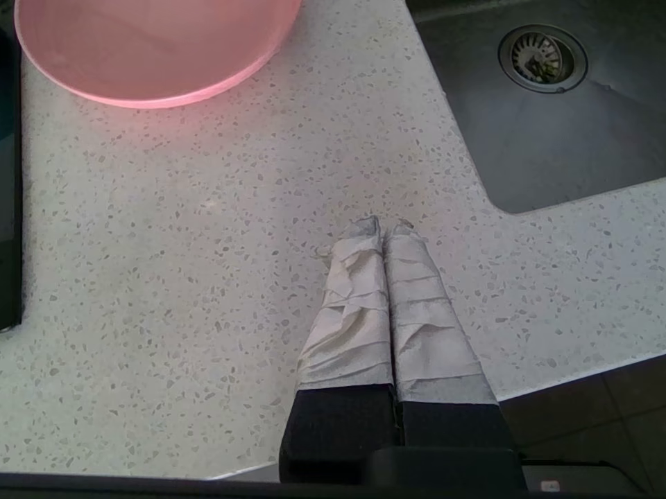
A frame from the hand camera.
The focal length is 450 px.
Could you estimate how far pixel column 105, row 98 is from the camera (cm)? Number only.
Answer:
28.6
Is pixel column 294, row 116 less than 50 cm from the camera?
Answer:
Yes.
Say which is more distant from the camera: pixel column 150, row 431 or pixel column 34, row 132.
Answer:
pixel column 34, row 132
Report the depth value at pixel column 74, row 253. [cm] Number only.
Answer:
26.5
